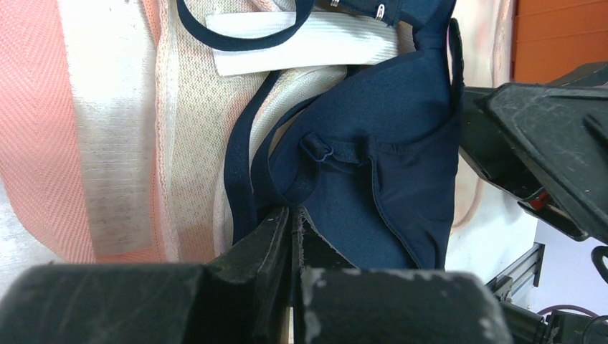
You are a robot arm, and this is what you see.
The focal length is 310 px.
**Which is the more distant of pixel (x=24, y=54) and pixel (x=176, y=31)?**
Pixel (x=176, y=31).

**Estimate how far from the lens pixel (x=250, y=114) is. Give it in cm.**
12.9 cm.

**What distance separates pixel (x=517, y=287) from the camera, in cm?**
56.0 cm.

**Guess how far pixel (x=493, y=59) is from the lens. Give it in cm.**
32.2 cm.

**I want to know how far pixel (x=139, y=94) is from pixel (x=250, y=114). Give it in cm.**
4.2 cm.

